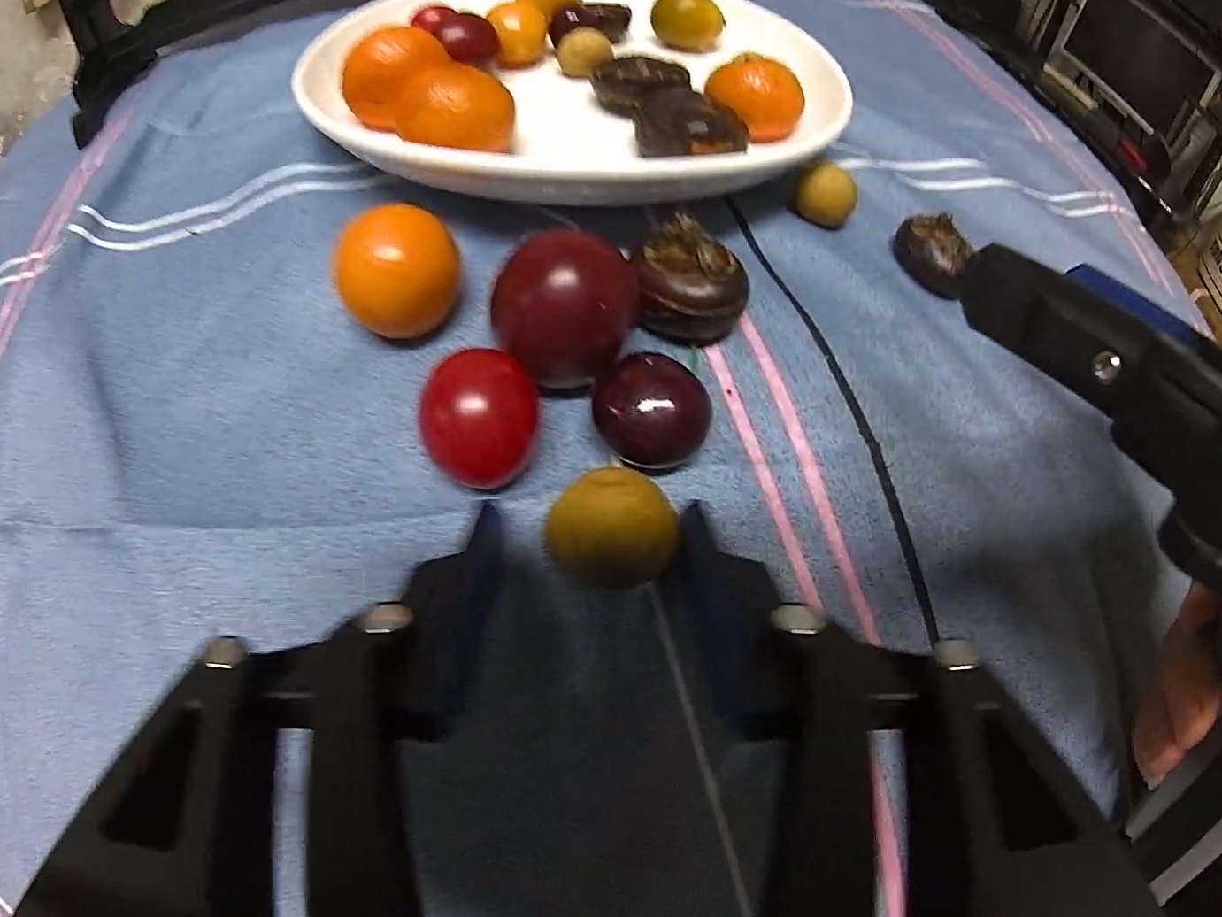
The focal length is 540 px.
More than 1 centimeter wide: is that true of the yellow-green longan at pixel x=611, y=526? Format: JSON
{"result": true}
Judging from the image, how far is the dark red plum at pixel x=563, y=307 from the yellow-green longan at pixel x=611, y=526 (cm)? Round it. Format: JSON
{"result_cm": 5}
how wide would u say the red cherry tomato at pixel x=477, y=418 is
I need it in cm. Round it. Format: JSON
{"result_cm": 3}
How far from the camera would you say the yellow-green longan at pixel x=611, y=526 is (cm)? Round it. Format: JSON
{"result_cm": 11}
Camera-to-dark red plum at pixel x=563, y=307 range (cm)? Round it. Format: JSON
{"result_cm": 13}
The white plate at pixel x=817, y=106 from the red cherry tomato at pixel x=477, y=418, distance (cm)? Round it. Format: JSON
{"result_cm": 20}
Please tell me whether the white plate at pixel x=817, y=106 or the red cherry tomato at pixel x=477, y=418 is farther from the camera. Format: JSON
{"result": "white plate"}
